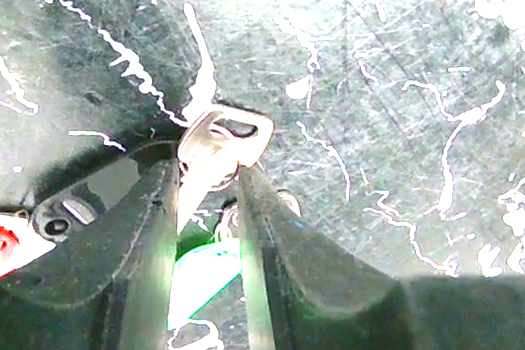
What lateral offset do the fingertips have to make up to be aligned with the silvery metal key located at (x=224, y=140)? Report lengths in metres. Roughly 0.005m to the right for the silvery metal key located at (x=224, y=140).
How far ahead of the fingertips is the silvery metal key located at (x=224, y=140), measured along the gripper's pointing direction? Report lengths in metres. Around 0.010m to go.
